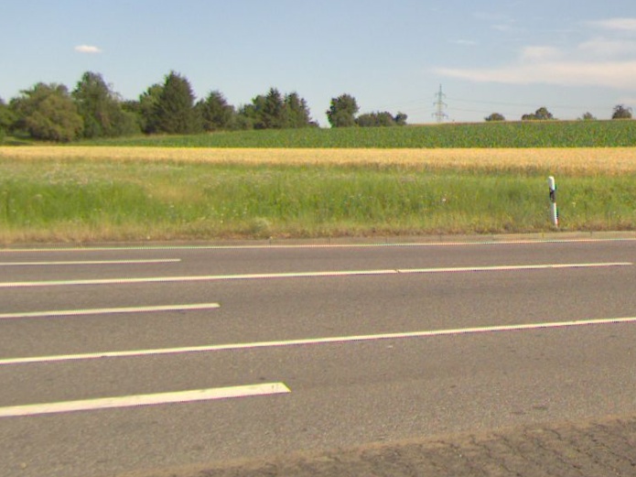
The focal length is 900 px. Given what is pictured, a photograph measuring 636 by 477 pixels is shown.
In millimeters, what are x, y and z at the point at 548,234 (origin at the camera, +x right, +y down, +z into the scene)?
(4165, -32, 15939)

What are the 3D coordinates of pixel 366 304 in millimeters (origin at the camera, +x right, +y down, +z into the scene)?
(503, 626, 9109)

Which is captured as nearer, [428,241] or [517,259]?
[517,259]

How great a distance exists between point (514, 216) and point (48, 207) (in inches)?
338

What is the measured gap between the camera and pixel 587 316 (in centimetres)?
811

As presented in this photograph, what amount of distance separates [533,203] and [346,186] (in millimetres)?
4160

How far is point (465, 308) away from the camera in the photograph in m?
8.71

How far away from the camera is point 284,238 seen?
15660 mm

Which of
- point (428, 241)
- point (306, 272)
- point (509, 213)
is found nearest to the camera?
point (306, 272)

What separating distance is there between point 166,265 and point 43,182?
7769 mm

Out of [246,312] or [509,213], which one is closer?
[246,312]

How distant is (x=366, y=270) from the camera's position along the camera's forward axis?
1138 centimetres

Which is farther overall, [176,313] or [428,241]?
[428,241]

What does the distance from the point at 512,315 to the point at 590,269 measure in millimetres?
3380

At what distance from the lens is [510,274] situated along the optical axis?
1099 cm

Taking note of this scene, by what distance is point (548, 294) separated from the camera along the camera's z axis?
949 centimetres

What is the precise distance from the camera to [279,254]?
43.8ft

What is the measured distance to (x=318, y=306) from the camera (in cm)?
899

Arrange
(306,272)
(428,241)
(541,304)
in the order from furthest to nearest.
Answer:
(428,241) → (306,272) → (541,304)

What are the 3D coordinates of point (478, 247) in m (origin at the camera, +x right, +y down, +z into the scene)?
(2.53, 0.16, 14.09)

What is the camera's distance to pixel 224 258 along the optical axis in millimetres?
12625

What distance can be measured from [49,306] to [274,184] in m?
10.7

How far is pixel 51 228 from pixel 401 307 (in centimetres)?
849
